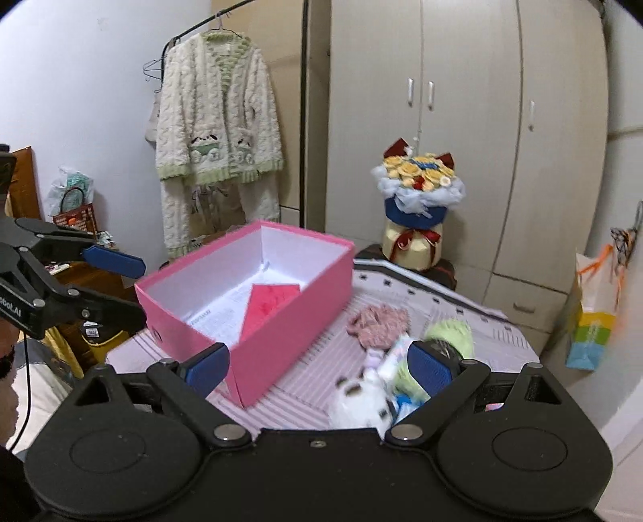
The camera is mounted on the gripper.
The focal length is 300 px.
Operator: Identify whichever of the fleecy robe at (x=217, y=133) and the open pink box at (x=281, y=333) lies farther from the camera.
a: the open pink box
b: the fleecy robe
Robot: b
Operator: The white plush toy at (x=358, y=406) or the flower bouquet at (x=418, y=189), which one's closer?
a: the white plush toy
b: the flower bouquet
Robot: a
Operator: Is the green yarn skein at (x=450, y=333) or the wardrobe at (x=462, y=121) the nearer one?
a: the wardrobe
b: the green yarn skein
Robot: b
